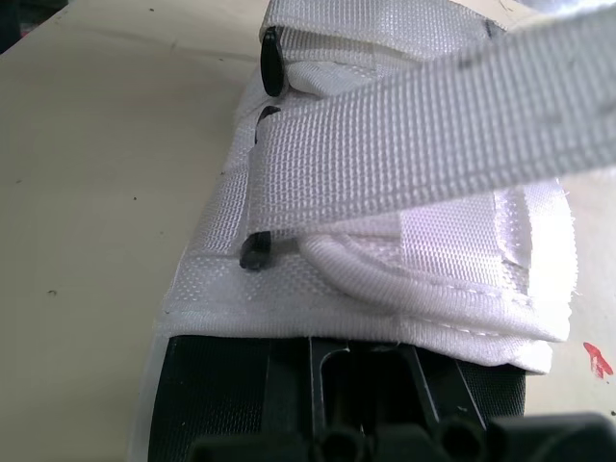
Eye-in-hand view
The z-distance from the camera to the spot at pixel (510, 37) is 2.8 inches.
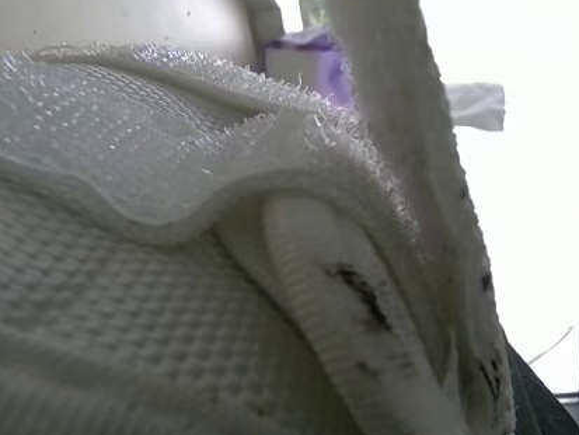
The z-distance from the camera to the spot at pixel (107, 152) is 2.7 inches.
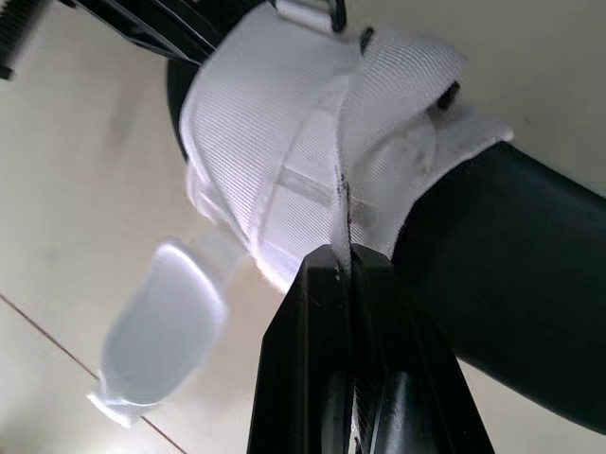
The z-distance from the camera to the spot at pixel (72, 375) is 10.4 inches.
